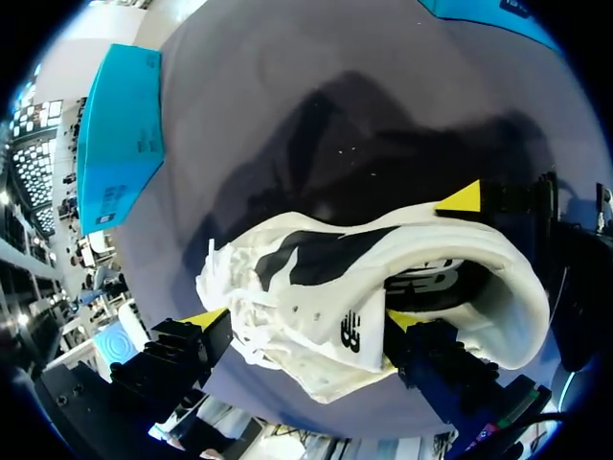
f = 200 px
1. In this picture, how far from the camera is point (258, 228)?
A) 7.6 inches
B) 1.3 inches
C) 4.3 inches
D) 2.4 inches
A
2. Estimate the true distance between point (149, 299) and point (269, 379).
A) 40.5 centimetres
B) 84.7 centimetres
A
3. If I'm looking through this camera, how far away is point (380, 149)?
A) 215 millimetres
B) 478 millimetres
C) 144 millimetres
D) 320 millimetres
C
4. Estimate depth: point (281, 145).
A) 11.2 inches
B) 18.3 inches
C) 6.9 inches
C
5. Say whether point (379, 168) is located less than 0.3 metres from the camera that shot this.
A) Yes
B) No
A
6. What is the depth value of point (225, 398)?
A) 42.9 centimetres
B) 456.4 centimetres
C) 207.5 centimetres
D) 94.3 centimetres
A
